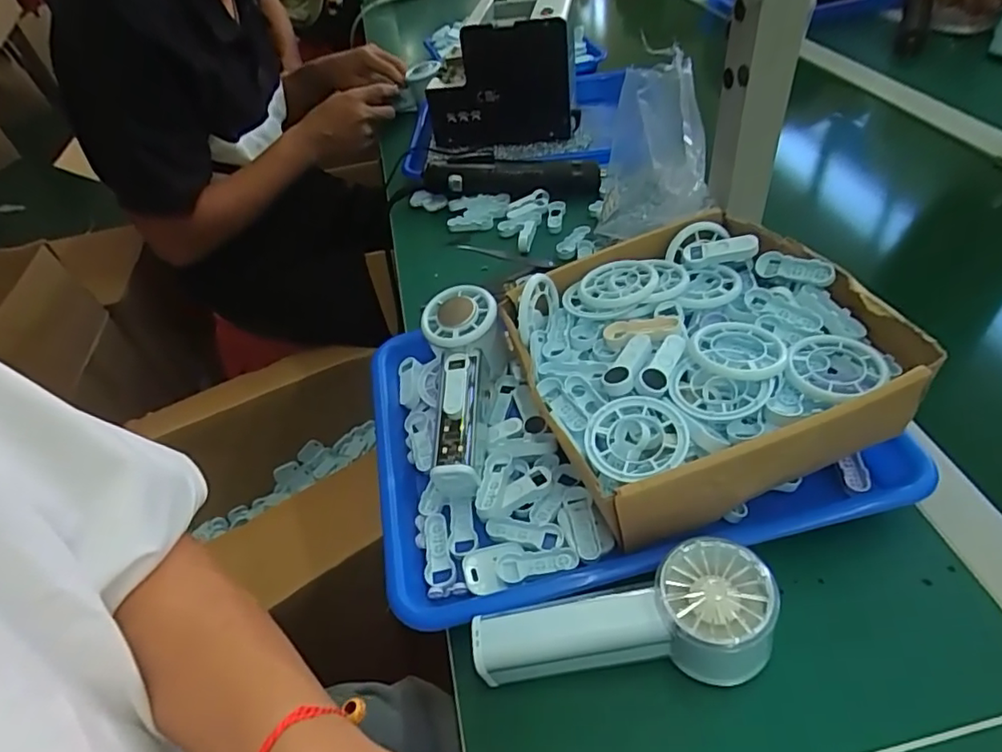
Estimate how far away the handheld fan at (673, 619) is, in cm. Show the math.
Edge pixels: (472, 621), (778, 619)
Physical span ≈ 16.0 cm
Apparent span = sqrt((778 - 472)^2 + (621 - 619)^2) = 306 px
Focal length ≈ 570 px
Depth = focal length * physical span / apparent span = 570 * 16.0 / 306 = 29.8 cm
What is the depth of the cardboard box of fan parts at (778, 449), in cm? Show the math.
Edge pixels: (594, 501), (938, 342)
Physical span ≈ 25.6 cm
Apparent span = sqrt((938 - 594)^2 + (501 - 342)^2) = 379 px
Depth = focal length * physical span / apparent span = 570 * 25.6 / 379 = 38.5 cm
